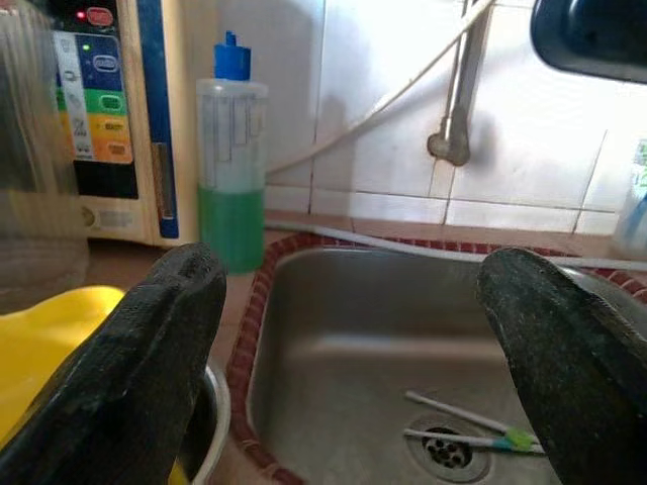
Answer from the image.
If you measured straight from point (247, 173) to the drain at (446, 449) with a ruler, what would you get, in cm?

Roughly 34.7 cm.

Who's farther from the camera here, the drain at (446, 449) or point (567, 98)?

Farther: point (567, 98)

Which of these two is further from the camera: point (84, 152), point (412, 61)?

Point (412, 61) is farther.

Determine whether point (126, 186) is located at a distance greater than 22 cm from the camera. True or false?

True.

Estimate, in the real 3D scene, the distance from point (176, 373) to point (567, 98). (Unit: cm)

Estimated: 59.7 cm.

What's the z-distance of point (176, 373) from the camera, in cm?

It's about 7.2 cm away.

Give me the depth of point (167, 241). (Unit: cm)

Around 38.1 cm.

